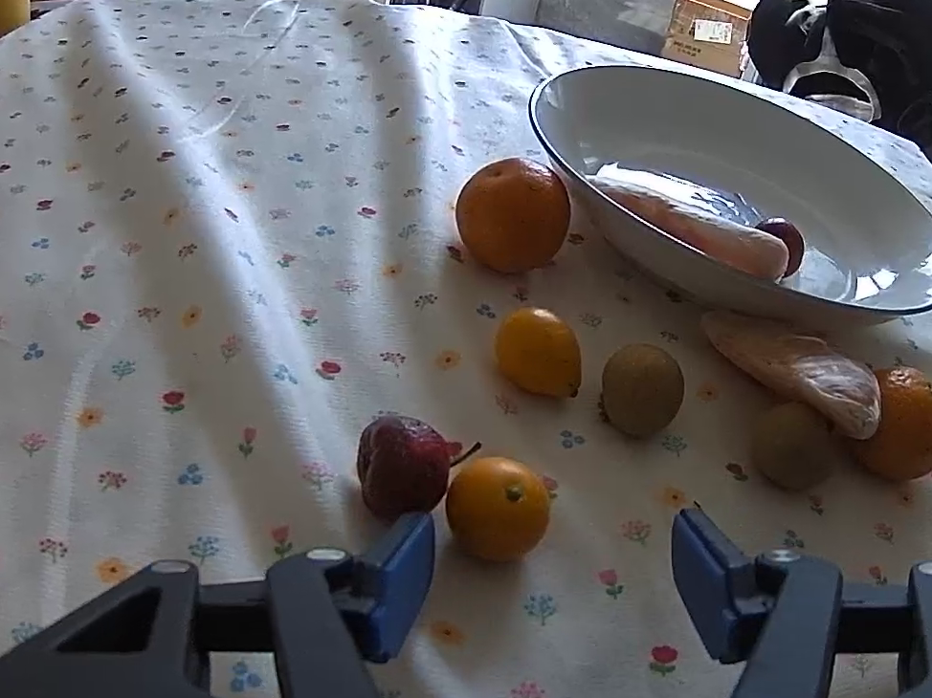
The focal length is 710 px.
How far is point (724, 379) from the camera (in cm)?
24.4
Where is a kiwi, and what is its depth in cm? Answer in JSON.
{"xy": [641, 379], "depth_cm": 20.7}
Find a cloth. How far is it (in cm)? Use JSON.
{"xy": [115, 297], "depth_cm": 19.9}
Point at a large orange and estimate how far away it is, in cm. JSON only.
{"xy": [514, 207], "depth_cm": 24.1}
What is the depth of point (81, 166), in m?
0.247
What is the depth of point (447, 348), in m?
0.220
